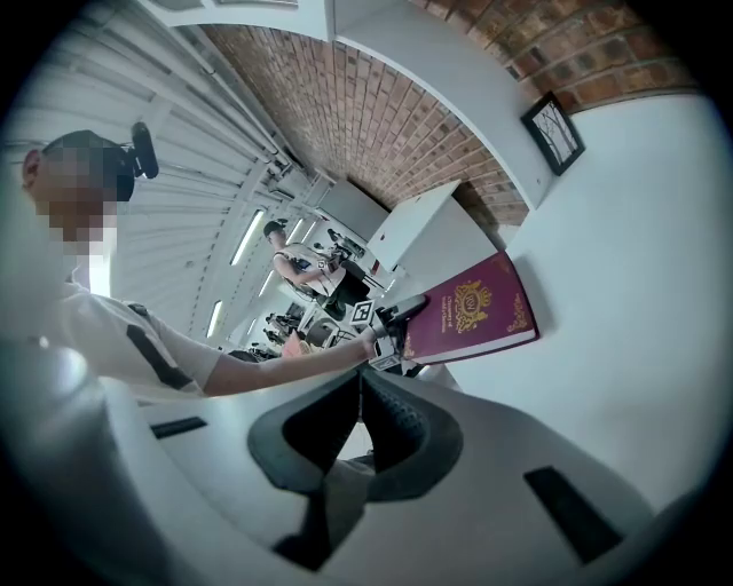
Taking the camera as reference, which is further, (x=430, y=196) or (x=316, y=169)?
(x=316, y=169)

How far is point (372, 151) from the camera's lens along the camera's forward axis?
3.524 ft

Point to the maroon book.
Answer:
(475, 307)

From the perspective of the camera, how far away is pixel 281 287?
12.220 ft

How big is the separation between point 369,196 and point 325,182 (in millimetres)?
953

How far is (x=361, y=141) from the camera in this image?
101.9 cm

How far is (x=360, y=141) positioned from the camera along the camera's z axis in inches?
40.47

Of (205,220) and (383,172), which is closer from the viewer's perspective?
(383,172)

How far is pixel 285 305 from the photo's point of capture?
3841mm

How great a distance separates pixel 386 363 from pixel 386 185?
66.18 inches

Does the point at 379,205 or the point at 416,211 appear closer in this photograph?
the point at 416,211

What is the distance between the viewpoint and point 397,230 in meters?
1.171

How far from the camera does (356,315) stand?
41.8cm

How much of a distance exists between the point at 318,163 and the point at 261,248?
2.342m

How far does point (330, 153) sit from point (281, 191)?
203.6cm

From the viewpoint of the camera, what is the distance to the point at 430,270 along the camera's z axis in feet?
2.858

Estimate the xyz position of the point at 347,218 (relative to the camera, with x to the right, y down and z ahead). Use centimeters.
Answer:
(-18.5, -92.4, 216.6)

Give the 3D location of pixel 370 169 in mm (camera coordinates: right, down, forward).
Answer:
(81, -1102, 1424)
